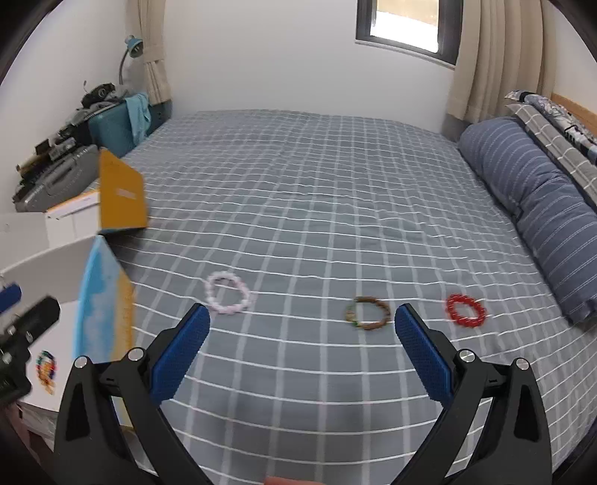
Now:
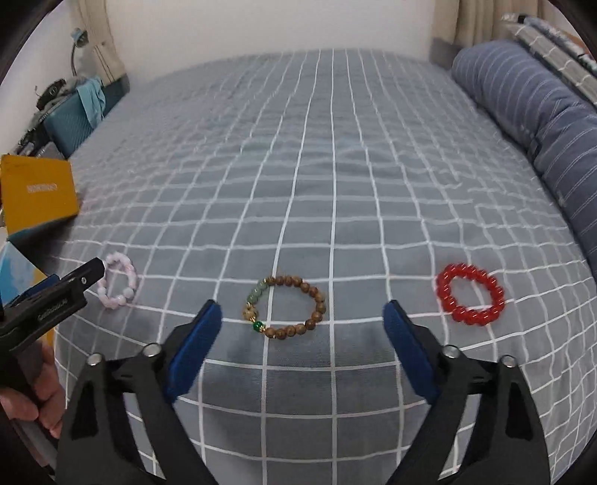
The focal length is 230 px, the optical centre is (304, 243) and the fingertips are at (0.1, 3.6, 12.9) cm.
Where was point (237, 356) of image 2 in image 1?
[345, 341]
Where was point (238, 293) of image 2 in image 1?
[339, 305]
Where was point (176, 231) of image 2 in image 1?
[279, 262]
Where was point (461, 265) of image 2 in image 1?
[459, 295]
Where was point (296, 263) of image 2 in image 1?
[371, 289]
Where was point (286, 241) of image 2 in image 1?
[363, 278]
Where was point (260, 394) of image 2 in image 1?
[360, 361]
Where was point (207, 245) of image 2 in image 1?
[309, 275]
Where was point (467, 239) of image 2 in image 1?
[463, 281]
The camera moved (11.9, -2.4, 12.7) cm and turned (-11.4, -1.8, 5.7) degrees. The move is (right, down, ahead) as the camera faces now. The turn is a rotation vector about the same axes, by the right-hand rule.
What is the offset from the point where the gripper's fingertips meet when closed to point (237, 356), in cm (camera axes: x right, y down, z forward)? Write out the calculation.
Match in image 1: (345, 341)
Lens distortion: too large to triangulate
Estimated depth: about 15.4 cm
Right of the camera: about -5.0 cm
Down from the camera: about 8.6 cm
From the fingertips = (right, down, depth) - fingertips = (-5.0, 8.6, 15.4) - (0.1, 3.6, 12.9) = (-5.1, 5.0, 2.5) cm
Would the fingertips close on that exact spot? no
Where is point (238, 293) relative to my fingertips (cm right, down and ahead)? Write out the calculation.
Match in image 1: (339, 305)
Lens distortion: small
With the camera's turn undone = (339, 305) rotated by (11.4, 1.8, -5.7) degrees = (349, 254)
Disparity in x = 349 - 238 = 111 px
Pixels from centre = 349 - 304 = 45 px
Depth = (focal length * move right - pixels from centre * move ahead) / disparity = (230 * 11.9 - 45 * 12.7) / 111 = (2737 - 571.5) / 111 = 2165.5 / 111 = 19.5 cm
Right of the camera: about -5.9 cm
Down from the camera: about 4.4 cm
From the fingertips = (right, down, depth) - fingertips = (-5.9, 4.4, 19.5) - (0.1, 3.6, 12.9) = (-6.0, 0.8, 6.6) cm
Would the fingertips close on that exact spot? no
